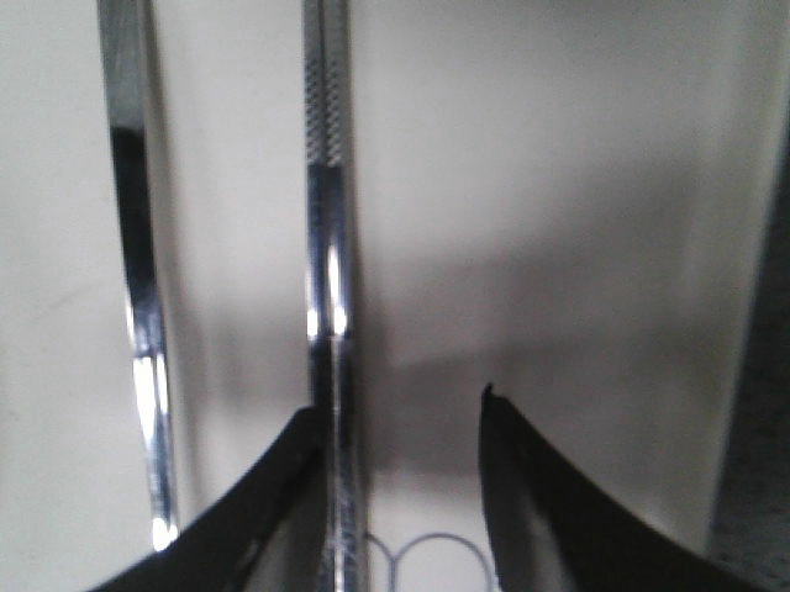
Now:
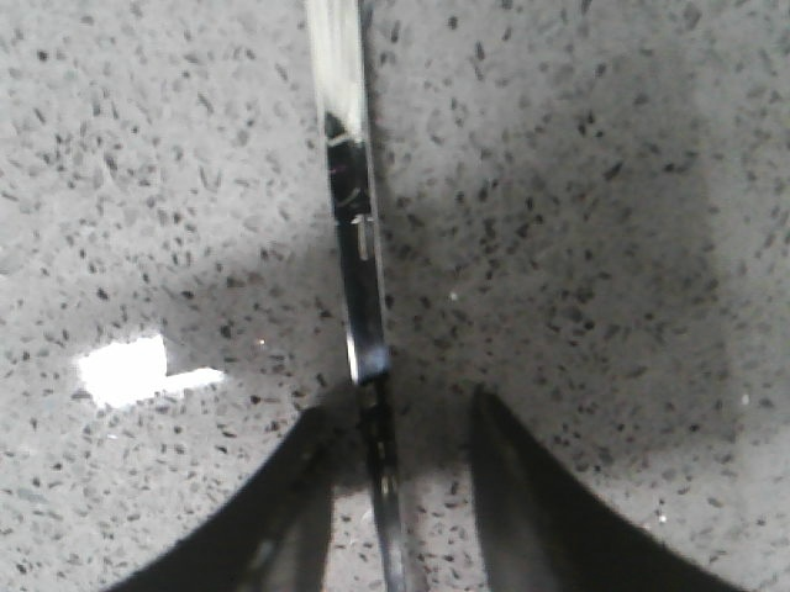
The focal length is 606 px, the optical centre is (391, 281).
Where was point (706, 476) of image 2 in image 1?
out of view
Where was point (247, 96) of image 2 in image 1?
out of view
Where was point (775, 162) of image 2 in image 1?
out of view
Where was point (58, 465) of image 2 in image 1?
out of view
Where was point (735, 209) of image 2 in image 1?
out of view
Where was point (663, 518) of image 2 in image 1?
out of view
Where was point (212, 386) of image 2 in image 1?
out of view
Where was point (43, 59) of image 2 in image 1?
out of view
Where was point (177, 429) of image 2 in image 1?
out of view
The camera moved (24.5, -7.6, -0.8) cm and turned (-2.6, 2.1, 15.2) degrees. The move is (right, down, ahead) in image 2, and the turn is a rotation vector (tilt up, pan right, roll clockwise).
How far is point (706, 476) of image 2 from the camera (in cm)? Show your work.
Match in image 1: out of view, so can't triangulate
Depth by eye ≈ 12.5 cm
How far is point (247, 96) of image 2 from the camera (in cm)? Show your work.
Match in image 1: out of view, so can't triangulate
Depth by eye ≈ 10.8 cm
